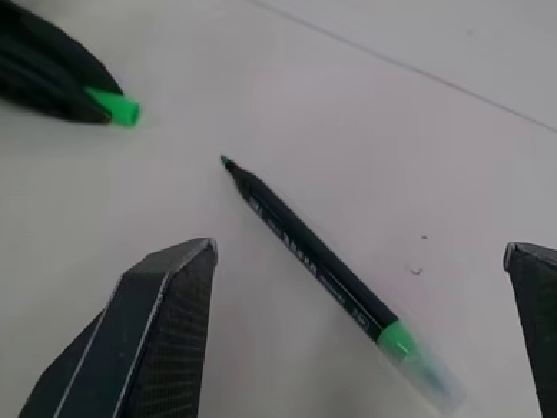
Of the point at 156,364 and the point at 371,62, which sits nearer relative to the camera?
the point at 156,364

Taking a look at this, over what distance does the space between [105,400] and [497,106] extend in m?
0.293

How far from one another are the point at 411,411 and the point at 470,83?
0.653ft

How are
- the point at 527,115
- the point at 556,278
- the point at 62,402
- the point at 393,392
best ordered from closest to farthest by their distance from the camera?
the point at 62,402 < the point at 556,278 < the point at 393,392 < the point at 527,115

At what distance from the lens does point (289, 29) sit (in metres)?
0.331

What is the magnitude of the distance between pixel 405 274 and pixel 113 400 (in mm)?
173

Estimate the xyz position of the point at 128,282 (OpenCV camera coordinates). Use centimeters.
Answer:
(-2.0, 1.0, 7.5)

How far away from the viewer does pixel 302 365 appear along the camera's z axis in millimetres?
195

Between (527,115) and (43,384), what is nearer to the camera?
(43,384)

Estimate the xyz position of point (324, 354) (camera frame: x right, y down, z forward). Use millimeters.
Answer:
(17, 52, 199)

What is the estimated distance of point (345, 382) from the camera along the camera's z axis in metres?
0.191

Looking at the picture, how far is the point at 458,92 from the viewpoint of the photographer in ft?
1.017

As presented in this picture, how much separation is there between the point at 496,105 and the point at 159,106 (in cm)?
17.9

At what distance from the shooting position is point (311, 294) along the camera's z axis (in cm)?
21.4

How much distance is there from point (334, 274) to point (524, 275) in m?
0.110

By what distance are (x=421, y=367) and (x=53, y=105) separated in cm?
19.0

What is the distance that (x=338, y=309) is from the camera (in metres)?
0.210

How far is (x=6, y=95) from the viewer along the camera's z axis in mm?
259

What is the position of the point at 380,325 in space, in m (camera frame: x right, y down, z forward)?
(0.035, 0.039, 0.189)

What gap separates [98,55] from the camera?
0.287m

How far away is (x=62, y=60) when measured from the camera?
25.0 centimetres

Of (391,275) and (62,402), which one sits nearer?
(62,402)

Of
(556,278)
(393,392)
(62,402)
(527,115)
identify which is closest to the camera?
(62,402)
